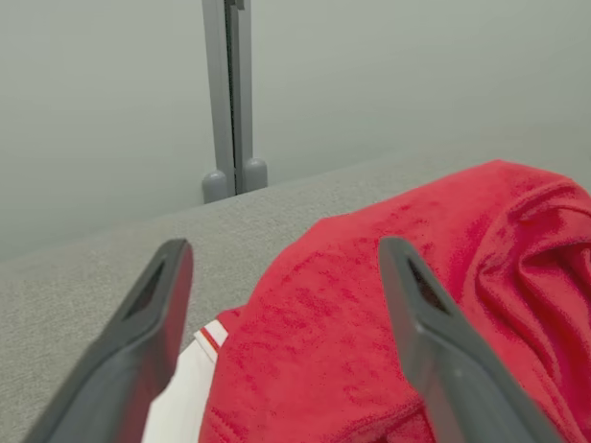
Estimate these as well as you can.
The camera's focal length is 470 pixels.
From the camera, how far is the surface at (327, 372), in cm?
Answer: 19 centimeters
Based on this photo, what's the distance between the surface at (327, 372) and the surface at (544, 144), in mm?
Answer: 479 millimeters
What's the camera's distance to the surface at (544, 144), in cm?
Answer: 55 centimeters
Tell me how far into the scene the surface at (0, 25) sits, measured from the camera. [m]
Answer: 0.50 meters
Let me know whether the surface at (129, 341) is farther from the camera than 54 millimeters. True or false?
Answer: true
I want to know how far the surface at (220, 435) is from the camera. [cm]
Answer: 19 centimeters
